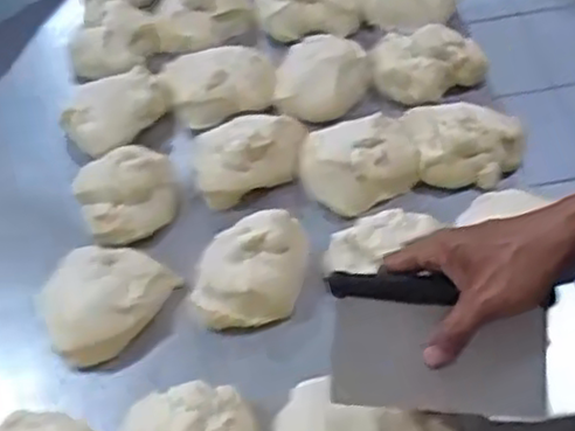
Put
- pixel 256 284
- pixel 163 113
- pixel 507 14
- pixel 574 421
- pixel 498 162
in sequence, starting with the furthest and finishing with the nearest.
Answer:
pixel 507 14 → pixel 163 113 → pixel 498 162 → pixel 256 284 → pixel 574 421

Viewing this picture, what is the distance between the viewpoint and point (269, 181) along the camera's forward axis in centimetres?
77.6

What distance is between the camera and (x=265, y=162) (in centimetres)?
77.4

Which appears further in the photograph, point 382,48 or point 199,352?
point 382,48

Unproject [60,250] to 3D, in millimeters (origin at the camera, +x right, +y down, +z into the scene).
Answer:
(-253, 39, 871)

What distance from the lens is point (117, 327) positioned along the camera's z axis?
689mm

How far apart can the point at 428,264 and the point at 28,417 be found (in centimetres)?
34.3

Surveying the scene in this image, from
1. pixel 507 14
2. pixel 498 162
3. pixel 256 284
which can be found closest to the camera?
pixel 256 284

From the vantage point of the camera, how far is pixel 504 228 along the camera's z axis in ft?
1.71

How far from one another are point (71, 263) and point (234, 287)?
0.493 ft

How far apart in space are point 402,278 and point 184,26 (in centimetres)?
49.6

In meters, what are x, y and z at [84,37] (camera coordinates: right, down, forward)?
(-0.235, -0.207, 0.908)

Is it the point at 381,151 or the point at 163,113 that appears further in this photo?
the point at 163,113

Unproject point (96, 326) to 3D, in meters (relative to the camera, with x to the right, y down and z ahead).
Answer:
(-0.167, 0.097, 0.684)

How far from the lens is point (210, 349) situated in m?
0.69

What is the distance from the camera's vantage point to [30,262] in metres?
0.84

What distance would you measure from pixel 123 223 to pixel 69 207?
171mm

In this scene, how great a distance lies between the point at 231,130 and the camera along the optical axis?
0.77 metres

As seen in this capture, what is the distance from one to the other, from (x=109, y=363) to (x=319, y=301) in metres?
0.20

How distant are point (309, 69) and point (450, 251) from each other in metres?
0.36

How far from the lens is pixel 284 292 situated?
27.12 inches

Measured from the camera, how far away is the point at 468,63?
2.702 feet
